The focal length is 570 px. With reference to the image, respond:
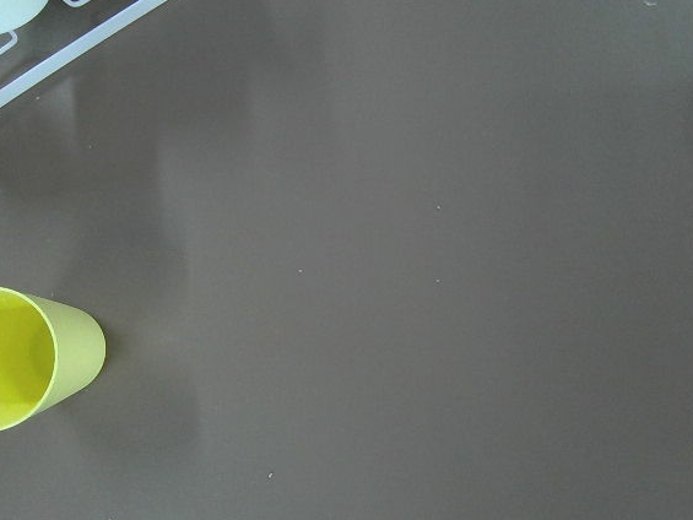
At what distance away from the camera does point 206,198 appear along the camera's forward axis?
0.381 meters

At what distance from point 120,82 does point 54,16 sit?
0.222 ft

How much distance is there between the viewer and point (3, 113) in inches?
15.32

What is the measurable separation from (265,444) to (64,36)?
0.310 meters

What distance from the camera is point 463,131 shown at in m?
0.383

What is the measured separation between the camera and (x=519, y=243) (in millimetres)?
375

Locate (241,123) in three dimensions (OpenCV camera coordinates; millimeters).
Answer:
(-71, -92, 386)

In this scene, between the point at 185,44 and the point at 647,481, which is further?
the point at 185,44

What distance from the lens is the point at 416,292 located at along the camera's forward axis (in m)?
0.373

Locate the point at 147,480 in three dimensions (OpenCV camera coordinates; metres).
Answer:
(-0.129, 0.143, 0.364)

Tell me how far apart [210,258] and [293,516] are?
0.176 metres

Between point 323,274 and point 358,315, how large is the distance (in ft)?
0.118

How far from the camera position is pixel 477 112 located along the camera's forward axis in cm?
38.4

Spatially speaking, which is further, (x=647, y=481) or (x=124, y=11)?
(x=124, y=11)

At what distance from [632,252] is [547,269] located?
56 millimetres

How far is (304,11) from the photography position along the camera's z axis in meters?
0.393

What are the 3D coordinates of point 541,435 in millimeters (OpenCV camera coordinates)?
(124, 112, 363)

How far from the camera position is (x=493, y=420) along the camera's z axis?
1.197ft

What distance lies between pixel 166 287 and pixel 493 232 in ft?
0.718

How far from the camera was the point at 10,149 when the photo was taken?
0.387 meters
